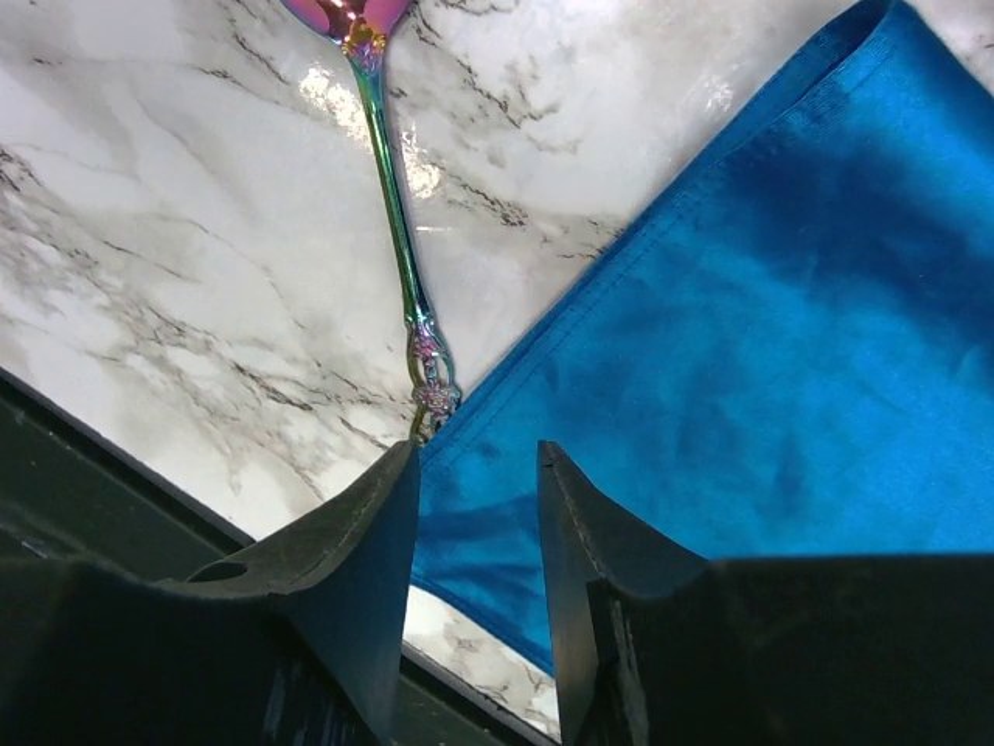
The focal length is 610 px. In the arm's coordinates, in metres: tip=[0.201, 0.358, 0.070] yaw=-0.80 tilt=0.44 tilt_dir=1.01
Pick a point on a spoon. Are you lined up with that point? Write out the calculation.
Spoon: at (357, 24)
Going straight down, the gripper lands at: (499, 366)
Error right in the image ≈ -0.035 m
Error up in the image ≈ 0.096 m
Image right, in the arm's axes = (cos(yaw), sin(yaw)) = (cos(-0.80), sin(-0.80)) = (0.697, -0.717)
Image up, in the arm's axes = (-sin(yaw), cos(yaw)) = (0.717, 0.697)
Move = error right × image right + error up × image up = -0.035 × (0.697, -0.717) + 0.096 × (0.717, 0.697) = (0.044, 0.092) m
Target = tip + move = (0.201, 0.358) + (0.044, 0.092) = (0.245, 0.450) m
Length of the move = √(0.044² + 0.092²) = 0.102 m
Lined up (within 0.02 m)? 0.102 ≥ 0.02, so no
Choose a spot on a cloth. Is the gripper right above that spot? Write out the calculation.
Cloth: at (768, 372)
Going straight down, the gripper lands at: (499, 366)
Error right in the image ≈ 0.083 m
Error up in the image ≈ 0.001 m
Image right, in the arm's axes = (cos(yaw), sin(yaw)) = (cos(-0.80), sin(-0.80)) = (0.697, -0.717)
Image up, in the arm's axes = (-sin(yaw), cos(yaw)) = (0.717, 0.697)
Move = error right × image right + error up × image up = 0.083 × (0.697, -0.717) + 0.001 × (0.717, 0.697) = (0.059, -0.059) m
Target = tip + move = (0.201, 0.358) + (0.059, -0.059) = (0.260, 0.299) m
Length of the move = √(0.059² + (-0.059)²) = 0.083 m
Lined up (within 0.02 m)? 0.083 ≥ 0.02, so no
